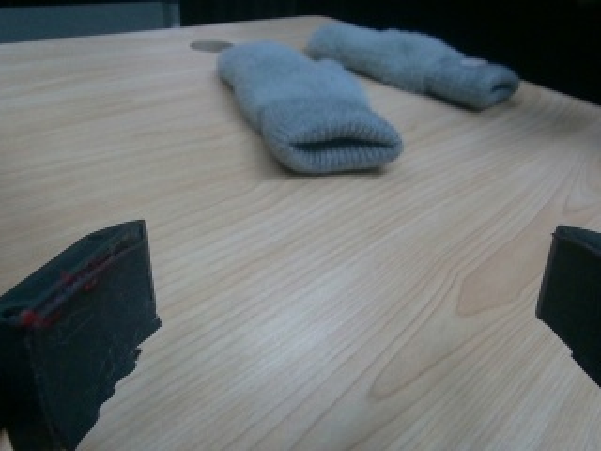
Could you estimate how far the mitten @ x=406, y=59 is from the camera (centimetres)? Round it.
The camera is 39 centimetres from the mitten @ x=406, y=59.
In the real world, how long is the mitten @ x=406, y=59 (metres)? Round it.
It comes to about 0.21 metres.
